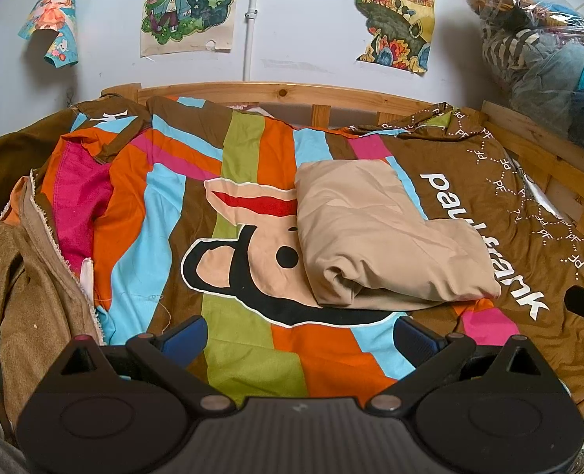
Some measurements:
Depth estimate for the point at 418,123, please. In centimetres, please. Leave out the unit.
70.3
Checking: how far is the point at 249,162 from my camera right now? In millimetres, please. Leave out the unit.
562
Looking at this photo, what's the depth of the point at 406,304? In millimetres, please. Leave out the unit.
327
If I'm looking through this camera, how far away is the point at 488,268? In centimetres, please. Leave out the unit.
34.2
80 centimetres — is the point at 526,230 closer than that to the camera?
yes
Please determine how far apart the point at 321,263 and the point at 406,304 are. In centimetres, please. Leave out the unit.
12.4
